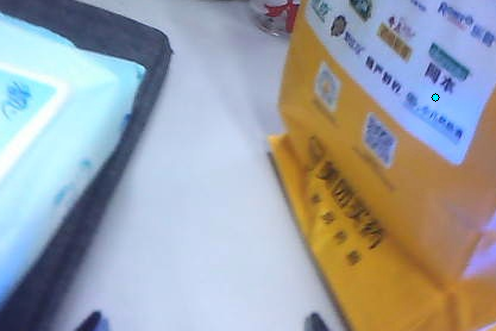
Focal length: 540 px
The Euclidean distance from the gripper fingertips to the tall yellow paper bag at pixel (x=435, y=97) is 130 mm.
